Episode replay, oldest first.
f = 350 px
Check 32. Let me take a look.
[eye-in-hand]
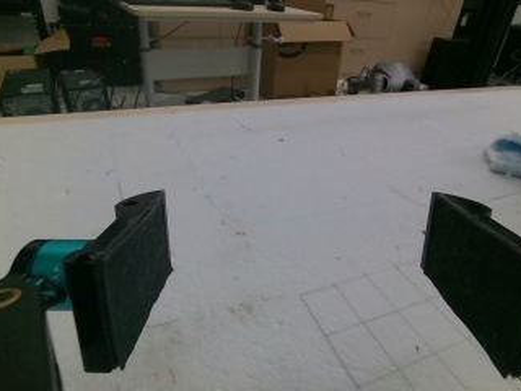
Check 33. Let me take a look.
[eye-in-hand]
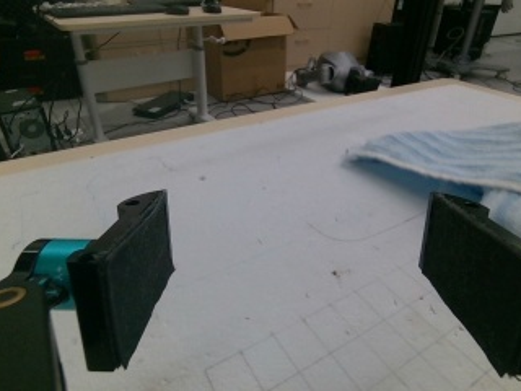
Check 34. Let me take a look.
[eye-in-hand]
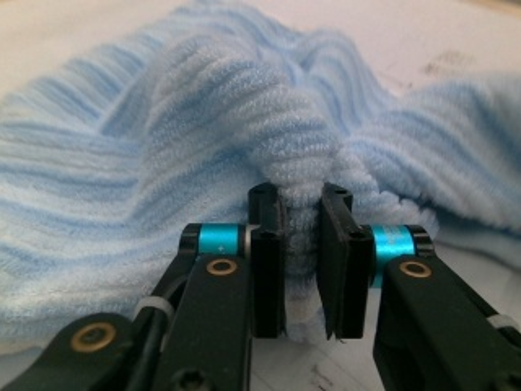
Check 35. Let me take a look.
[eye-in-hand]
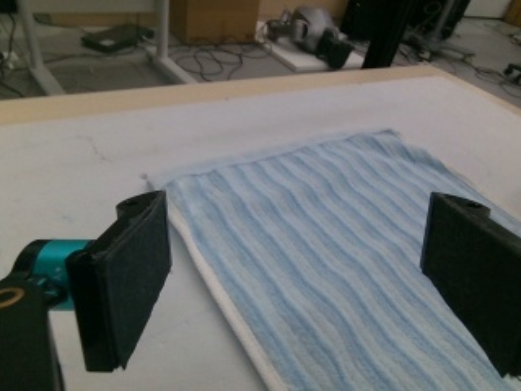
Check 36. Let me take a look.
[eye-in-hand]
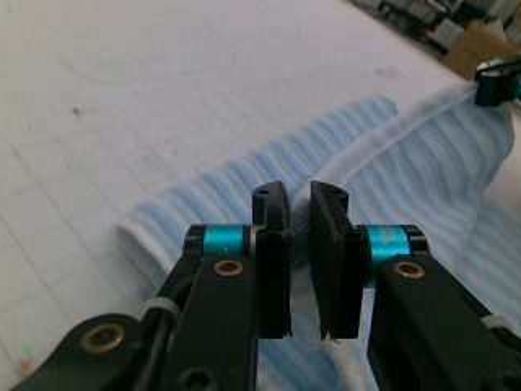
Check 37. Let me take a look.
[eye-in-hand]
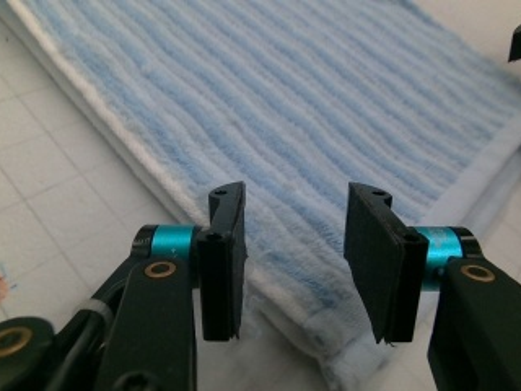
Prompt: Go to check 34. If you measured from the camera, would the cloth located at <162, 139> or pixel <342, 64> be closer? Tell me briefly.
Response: The cloth located at <162, 139>, by the look of it.

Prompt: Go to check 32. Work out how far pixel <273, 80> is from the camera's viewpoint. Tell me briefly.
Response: Somewhere near 2.32 metres.

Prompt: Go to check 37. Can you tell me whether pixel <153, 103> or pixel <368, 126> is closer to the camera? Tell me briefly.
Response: pixel <153, 103>

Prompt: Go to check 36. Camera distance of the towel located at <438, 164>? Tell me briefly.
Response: That's 0.23 metres.

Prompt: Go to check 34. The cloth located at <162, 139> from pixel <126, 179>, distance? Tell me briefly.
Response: Somewhere around 0.04 metres.

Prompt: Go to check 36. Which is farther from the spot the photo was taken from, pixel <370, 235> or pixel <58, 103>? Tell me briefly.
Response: Farther: pixel <58, 103>

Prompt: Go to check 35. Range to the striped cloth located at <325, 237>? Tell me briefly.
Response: I'd say 0.24 metres.

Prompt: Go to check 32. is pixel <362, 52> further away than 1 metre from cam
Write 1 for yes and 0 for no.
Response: 1

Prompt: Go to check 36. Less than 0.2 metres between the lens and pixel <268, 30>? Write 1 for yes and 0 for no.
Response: 0

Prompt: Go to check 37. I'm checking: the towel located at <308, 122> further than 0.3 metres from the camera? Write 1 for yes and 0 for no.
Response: 0

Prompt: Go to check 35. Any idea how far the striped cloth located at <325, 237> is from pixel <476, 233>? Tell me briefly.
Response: ~0.16 metres

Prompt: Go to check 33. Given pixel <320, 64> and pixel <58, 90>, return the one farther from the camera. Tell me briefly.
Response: Pixel <320, 64> is more distant.

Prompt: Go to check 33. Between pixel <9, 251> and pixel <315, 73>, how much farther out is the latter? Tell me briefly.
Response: Roughly 2.25 metres.

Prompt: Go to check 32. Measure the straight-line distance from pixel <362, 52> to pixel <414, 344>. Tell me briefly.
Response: Approximately 2.94 metres.

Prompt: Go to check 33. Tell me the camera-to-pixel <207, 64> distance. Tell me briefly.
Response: It's roughly 2.37 metres from the lens.

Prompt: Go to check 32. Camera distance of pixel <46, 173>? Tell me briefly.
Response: Around 0.25 metres.

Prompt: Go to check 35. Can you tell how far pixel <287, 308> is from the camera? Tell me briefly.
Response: About 0.19 metres.

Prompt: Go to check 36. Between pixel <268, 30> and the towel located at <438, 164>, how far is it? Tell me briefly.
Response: Straight line: 0.24 metres.

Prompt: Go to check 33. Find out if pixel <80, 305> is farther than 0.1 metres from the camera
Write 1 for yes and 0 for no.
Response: 0

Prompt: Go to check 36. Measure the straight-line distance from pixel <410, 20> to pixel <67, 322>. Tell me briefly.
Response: approx 3.76 metres

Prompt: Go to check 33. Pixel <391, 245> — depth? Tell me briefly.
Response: 0.25 metres or so.

